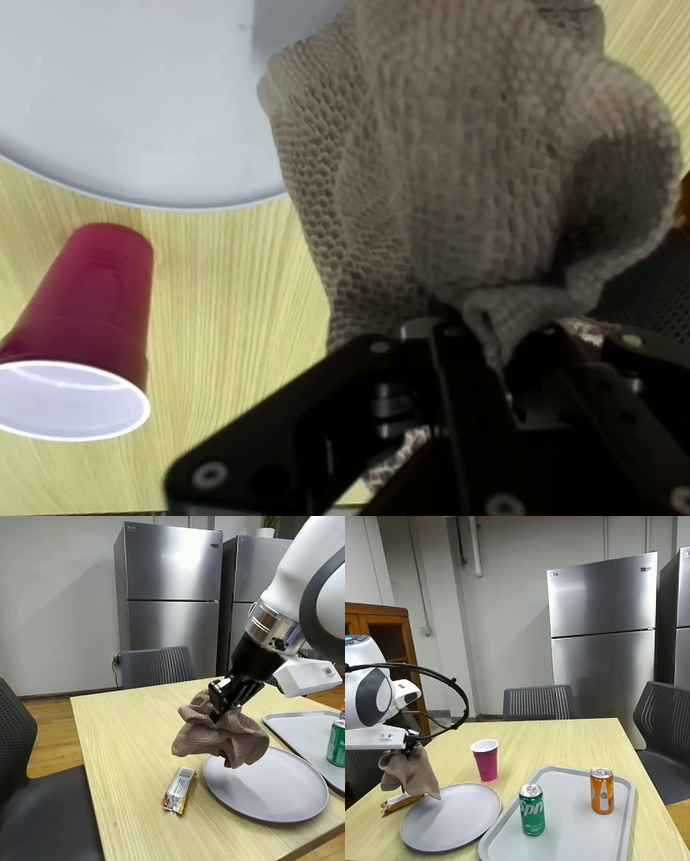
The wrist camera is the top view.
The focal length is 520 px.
1. What width must the gripper clear to close on the magenta cup located at x=81, y=308? Answer in cm. Roughly is fine. Format: JSON
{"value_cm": 9}
2. Which of the crumpled brown waffle-weave cloth located at x=478, y=142 and the magenta cup located at x=81, y=308 is at the greater distance from the camera? Format: JSON
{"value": "magenta cup"}
3. What's the as-the-crow-flies distance from the magenta cup located at x=81, y=308 to the crumpled brown waffle-weave cloth located at x=478, y=142? Answer in cm. Roughly is fine. Format: JSON
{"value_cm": 26}
